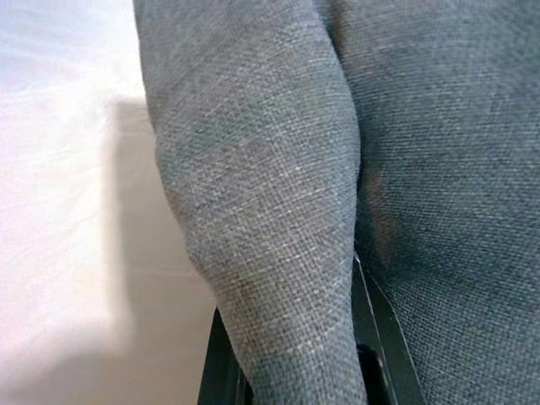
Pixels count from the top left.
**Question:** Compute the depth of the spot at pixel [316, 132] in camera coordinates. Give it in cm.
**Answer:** 6.1 centimeters.

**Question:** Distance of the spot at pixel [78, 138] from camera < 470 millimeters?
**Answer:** Yes.

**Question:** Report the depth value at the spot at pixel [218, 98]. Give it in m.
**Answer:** 0.063 meters.

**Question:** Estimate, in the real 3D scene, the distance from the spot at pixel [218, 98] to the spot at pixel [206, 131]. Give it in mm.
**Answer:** 6 millimeters.

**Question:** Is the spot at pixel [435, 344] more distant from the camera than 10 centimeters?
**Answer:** No.

